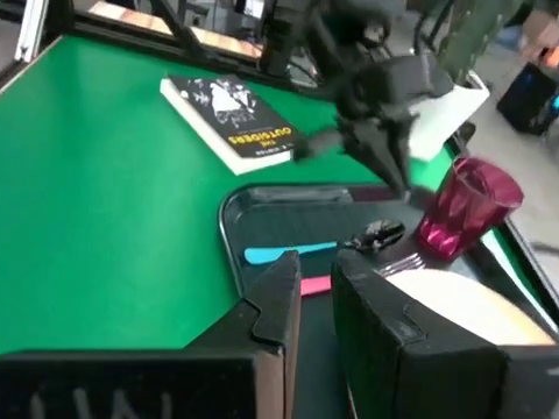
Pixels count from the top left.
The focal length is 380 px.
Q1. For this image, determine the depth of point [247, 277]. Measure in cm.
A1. Roughly 38.0 cm.

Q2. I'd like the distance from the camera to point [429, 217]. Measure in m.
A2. Point [429, 217] sits about 0.470 m away.

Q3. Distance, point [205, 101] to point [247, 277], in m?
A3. Approximately 0.295 m.

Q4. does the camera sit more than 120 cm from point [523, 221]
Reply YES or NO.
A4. YES

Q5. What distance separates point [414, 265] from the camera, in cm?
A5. About 45.5 cm.

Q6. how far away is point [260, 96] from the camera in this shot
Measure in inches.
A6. Estimated at 25.6 in.

